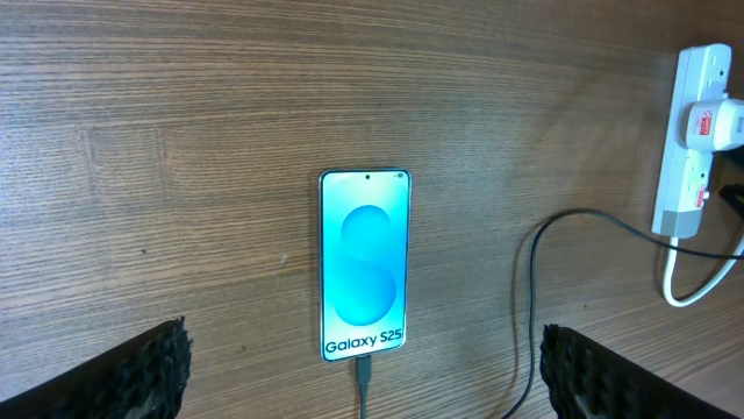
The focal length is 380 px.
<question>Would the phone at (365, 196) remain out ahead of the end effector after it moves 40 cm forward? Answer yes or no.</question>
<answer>no</answer>
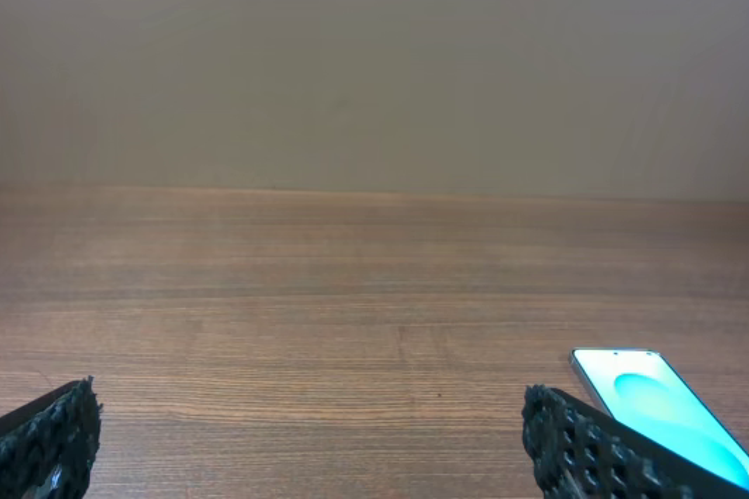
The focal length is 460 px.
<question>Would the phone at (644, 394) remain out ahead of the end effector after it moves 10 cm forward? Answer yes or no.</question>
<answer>yes</answer>
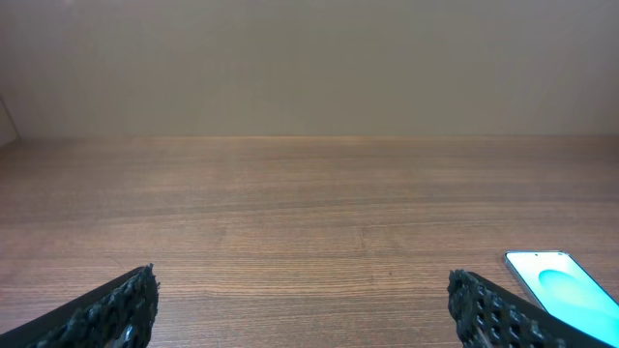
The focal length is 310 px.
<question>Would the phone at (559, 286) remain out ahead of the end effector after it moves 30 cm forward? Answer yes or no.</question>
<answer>no</answer>
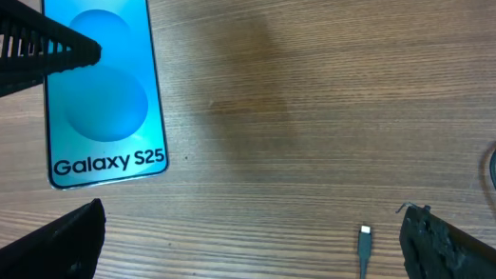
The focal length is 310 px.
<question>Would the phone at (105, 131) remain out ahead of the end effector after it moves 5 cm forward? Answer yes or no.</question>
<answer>yes</answer>
